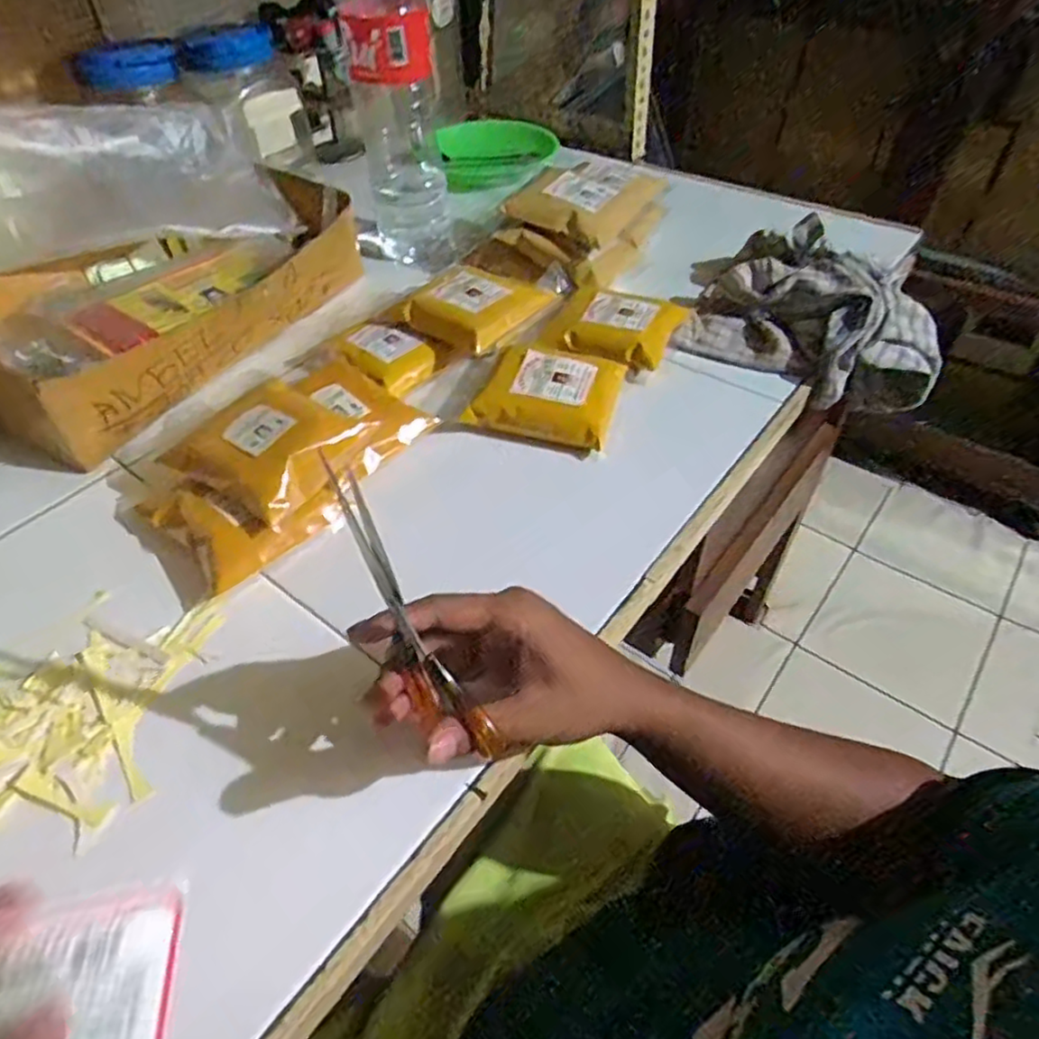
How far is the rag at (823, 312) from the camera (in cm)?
65.4
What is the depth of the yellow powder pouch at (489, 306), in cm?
62.4
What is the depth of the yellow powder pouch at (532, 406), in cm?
57.5
